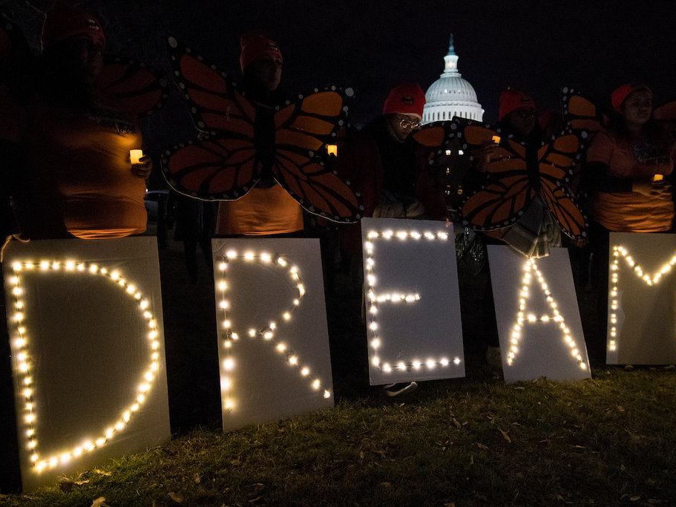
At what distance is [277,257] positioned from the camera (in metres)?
3.08

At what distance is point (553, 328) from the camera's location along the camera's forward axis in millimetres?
3813

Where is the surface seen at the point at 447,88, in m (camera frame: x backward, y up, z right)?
(-75.65, 25.00, 16.57)

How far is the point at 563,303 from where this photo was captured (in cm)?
387

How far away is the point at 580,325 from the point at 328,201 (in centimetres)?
228

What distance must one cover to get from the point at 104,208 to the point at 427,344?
7.37 feet

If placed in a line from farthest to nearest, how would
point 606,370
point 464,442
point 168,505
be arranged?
point 606,370, point 464,442, point 168,505

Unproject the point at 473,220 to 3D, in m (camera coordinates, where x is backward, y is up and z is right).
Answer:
(-3.52, 0.23, 0.96)

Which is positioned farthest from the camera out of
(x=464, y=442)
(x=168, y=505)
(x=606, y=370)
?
(x=606, y=370)

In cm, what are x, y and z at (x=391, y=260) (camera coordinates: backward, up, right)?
(-349, -5, 37)

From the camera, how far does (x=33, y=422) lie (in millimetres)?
2328

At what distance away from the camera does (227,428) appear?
9.50 ft

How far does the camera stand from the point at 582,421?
3.12 metres

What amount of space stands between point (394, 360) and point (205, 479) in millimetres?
1450

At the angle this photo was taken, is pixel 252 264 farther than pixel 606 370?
No

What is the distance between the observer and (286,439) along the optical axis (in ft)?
9.35

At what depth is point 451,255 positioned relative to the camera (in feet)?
12.2

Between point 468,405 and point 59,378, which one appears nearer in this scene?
point 59,378

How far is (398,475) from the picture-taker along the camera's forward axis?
8.29ft

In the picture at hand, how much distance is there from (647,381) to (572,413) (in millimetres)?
1051

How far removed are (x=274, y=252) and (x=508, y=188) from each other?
1746 millimetres

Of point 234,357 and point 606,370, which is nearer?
point 234,357

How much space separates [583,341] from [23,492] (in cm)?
372
